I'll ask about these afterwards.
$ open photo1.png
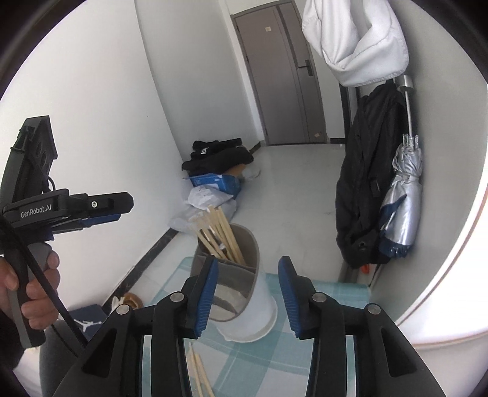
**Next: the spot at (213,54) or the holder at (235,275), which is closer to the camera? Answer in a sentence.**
Of the spot at (213,54) and the holder at (235,275), the shallower in depth is the holder at (235,275).

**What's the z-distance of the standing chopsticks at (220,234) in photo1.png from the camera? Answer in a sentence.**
The distance from the camera to the standing chopsticks at (220,234) in photo1.png is 0.9 ft.

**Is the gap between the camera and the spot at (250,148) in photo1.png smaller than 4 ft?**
No.

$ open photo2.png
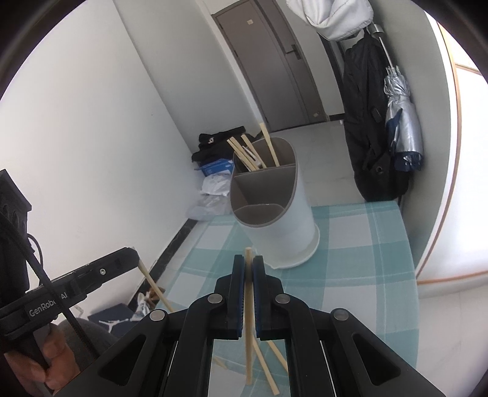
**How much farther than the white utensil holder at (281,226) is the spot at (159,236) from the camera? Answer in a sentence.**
Relative to the camera, the spot at (159,236) is deeper than the white utensil holder at (281,226) by 2.9 ft.

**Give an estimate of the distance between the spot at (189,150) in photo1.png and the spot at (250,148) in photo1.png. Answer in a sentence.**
The straight-line distance between the spot at (189,150) in photo1.png and the spot at (250,148) in photo1.png is 3.5 ft.

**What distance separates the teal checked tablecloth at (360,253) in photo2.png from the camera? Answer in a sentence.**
Relative to the camera, the teal checked tablecloth at (360,253) in photo2.png sits at a depth of 0.8 ft.

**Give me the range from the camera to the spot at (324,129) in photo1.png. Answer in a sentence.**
From where the picture was taken, the spot at (324,129) in photo1.png is about 6.8 ft away.

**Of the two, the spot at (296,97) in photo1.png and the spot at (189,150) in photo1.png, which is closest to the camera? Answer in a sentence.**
Comparing the spot at (296,97) in photo1.png with the spot at (189,150) in photo1.png, the nearer to the camera is the spot at (189,150) in photo1.png.

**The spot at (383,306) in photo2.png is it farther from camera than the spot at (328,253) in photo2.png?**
No.

